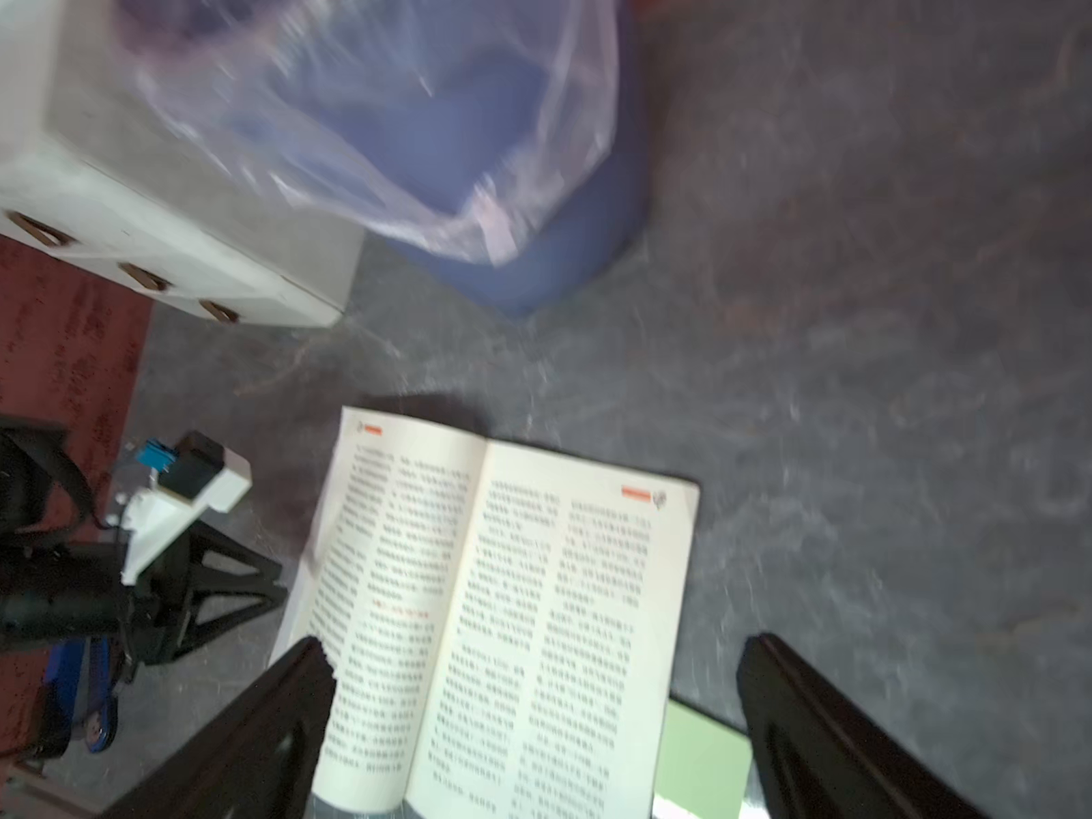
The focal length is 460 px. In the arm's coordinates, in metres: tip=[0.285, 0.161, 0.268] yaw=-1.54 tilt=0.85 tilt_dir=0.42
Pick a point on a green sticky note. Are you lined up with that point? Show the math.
Green sticky note: pixel (704, 757)
Spot straight below the gripper: (678, 594)
Offset right in the picture ≈ 0.007 m
Offset up in the picture ≈ -0.090 m
Picture right, in the arm's axes = (cos(yaw), sin(yaw)) = (cos(-1.54), sin(-1.54)) = (0.031, -1.000)
Picture up, in the arm's axes = (-sin(yaw), cos(yaw)) = (1.000, 0.031)
Move = offset right × picture right + offset up × picture up = 0.007 × (0.031, -1.000) + (-0.090) × (1.000, 0.031) = (-0.090, -0.010) m
Goal = tip + move = (0.285, 0.161) + (-0.090, -0.010) = (0.195, 0.151) m
Distance to move = √((-0.090)² + (-0.010)²) = 0.091 m
Lined up (within 0.02 m)? 0.091 ≥ 0.02, so no
